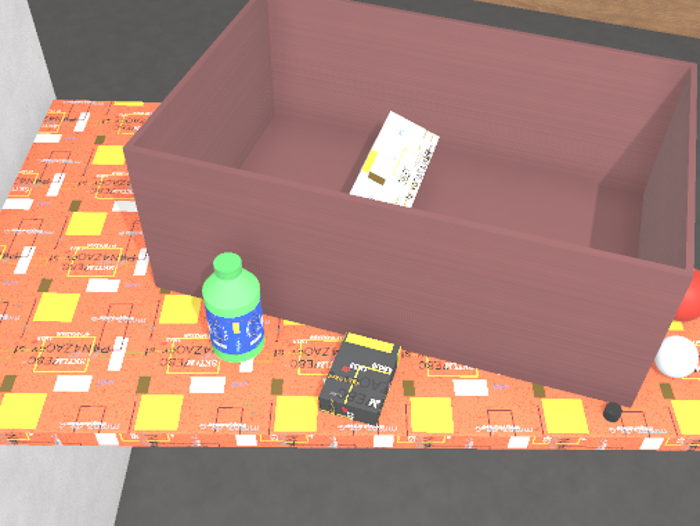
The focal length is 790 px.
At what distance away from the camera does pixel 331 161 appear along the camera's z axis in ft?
3.930

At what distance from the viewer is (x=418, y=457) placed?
1791mm

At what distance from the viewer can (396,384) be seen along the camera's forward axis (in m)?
0.915

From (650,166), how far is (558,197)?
0.137 metres

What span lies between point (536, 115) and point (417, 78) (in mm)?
180

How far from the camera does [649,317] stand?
0.790 meters

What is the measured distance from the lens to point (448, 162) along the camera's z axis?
1.201m

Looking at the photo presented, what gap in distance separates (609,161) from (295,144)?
1.547ft

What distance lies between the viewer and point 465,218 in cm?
111.3

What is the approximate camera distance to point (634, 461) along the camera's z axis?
178.8 centimetres

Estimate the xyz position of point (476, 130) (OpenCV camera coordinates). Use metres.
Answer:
(0.189, -0.197, 1.173)

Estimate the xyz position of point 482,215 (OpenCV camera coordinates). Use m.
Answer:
(0.189, -0.068, 1.118)

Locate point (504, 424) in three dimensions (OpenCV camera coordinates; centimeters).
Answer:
(17.3, 18.1, 87.8)

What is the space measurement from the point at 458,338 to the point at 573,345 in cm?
13.0

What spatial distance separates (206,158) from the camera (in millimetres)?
1059

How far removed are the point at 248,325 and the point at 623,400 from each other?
43.6 centimetres

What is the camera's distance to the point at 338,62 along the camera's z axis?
116.8 centimetres
